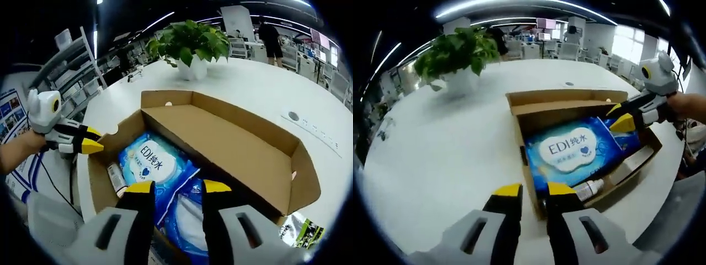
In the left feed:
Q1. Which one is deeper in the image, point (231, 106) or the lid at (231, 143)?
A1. point (231, 106)

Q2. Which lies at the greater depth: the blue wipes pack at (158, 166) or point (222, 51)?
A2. point (222, 51)

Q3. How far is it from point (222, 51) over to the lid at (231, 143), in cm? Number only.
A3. 41.3

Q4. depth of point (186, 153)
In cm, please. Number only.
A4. 15.6

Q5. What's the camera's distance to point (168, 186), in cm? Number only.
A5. 14.4

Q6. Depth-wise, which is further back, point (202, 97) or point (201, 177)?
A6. point (202, 97)

